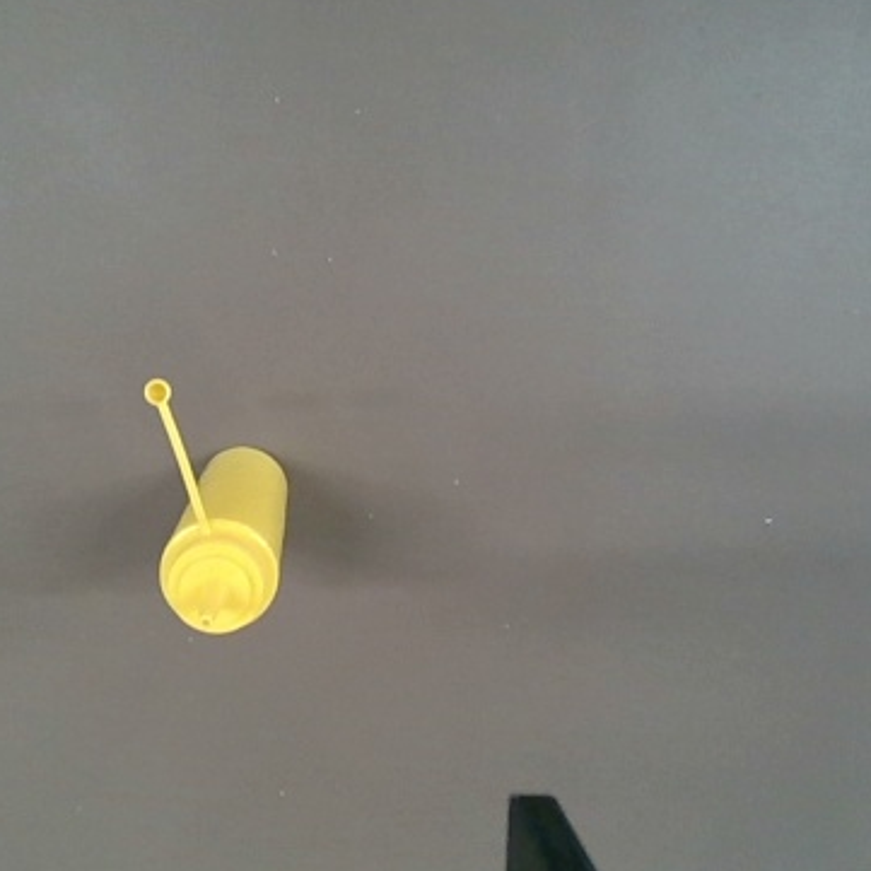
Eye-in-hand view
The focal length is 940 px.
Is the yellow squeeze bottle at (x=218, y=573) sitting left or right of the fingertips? Left, I think.
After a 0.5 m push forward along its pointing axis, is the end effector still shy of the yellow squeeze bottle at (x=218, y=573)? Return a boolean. False
